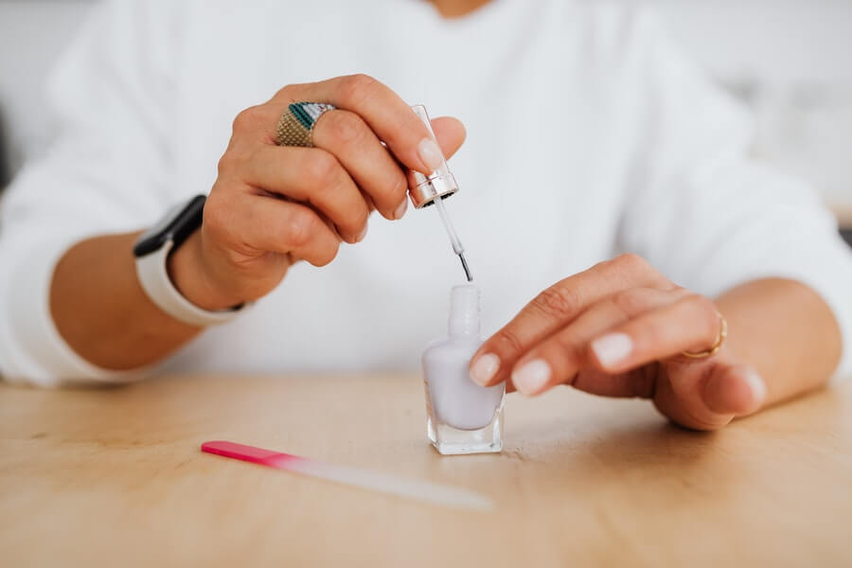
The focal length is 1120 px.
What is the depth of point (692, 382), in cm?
42.4
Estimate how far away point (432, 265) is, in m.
0.69
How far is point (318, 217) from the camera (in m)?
0.42
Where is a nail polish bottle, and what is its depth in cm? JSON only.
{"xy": [456, 388], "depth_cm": 41.4}
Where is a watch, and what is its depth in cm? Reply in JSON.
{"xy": [159, 271], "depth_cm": 51.1}
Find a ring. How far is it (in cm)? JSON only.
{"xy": [299, 123], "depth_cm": 41.2}
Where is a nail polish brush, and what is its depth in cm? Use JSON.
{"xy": [436, 193], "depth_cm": 40.9}
